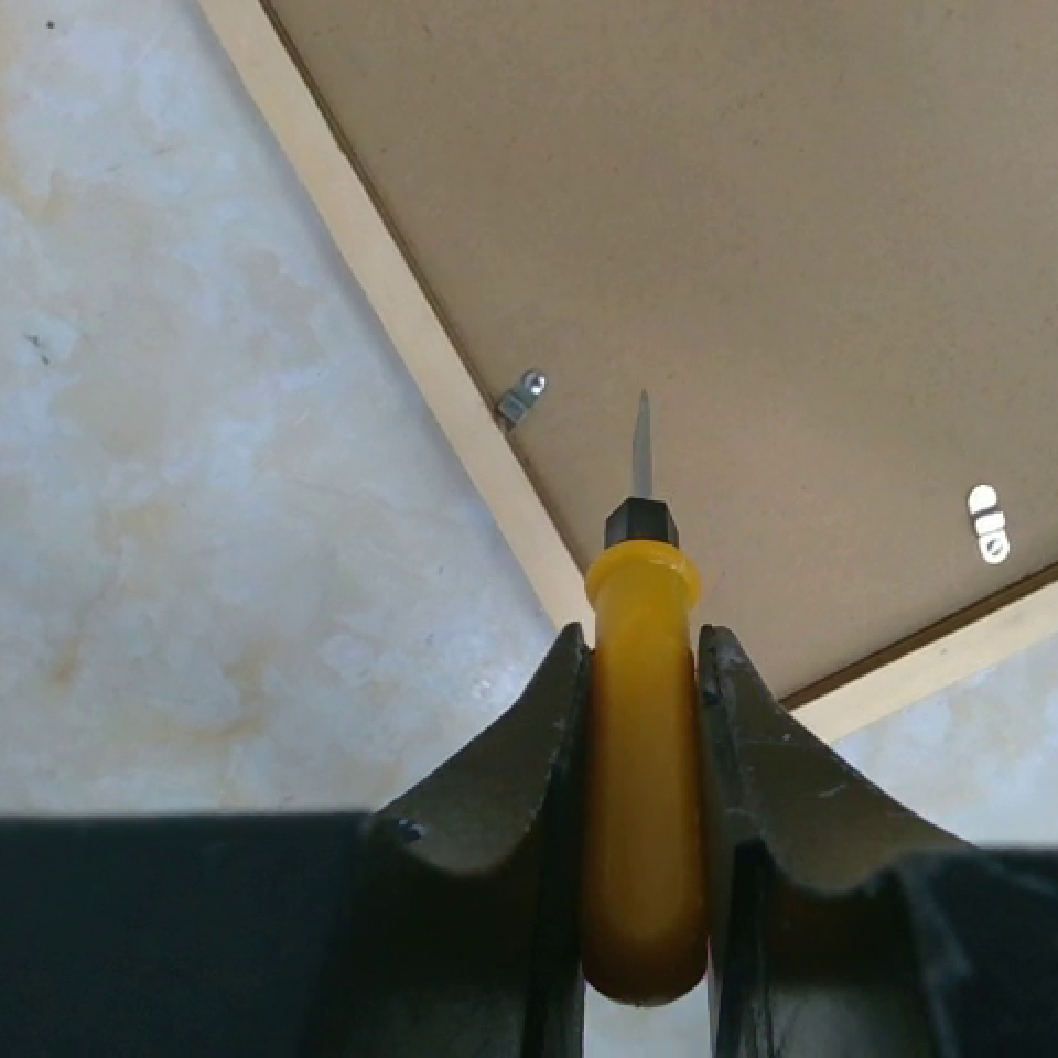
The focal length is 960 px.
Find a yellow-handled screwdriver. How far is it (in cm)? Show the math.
Position in the image: (642, 660)
Edges: (592, 701), (698, 702)
Apparent size = sqrt((698 - 592)^2 + (702 - 701)^2) = 106 px
True size: about 1.4 cm
Depth = focal length * true size / apparent size = 960 * 1.4 / 106 = 12.7 cm
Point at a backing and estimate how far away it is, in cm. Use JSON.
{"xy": [1026, 199], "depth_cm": 26.1}
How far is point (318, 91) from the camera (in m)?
0.269
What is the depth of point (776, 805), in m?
0.085
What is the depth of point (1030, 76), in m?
0.254
